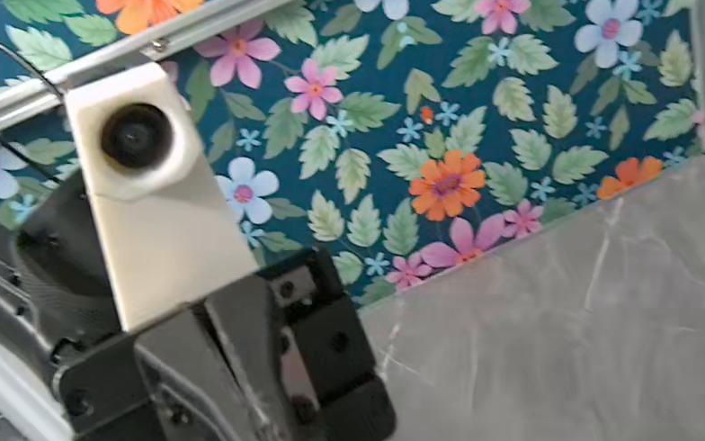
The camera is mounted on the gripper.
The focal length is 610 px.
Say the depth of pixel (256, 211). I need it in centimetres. 78.0
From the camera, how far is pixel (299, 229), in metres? 0.806
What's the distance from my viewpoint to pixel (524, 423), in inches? 23.0
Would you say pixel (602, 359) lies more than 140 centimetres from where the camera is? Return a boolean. False
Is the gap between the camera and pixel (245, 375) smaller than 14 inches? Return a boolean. True
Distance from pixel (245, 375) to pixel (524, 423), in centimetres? 48.8
